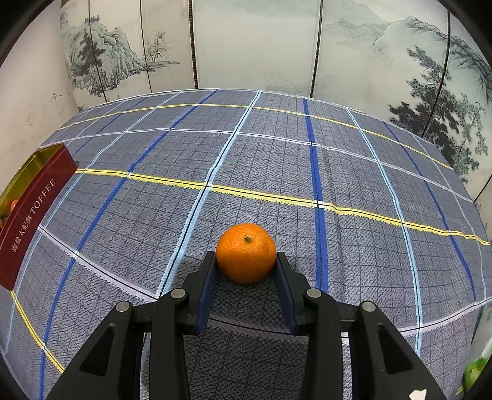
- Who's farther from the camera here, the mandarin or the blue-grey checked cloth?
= blue-grey checked cloth
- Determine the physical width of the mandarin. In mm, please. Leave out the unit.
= 36
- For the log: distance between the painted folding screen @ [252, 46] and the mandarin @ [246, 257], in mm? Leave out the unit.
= 766
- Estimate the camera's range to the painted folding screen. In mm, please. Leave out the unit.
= 518
